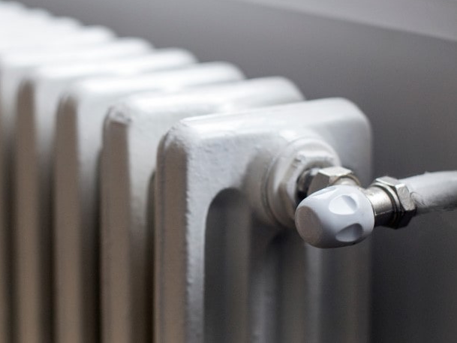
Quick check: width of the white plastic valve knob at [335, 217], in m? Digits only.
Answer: 0.03
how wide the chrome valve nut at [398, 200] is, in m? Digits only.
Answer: 0.03
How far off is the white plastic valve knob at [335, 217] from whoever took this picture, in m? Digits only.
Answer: 0.68
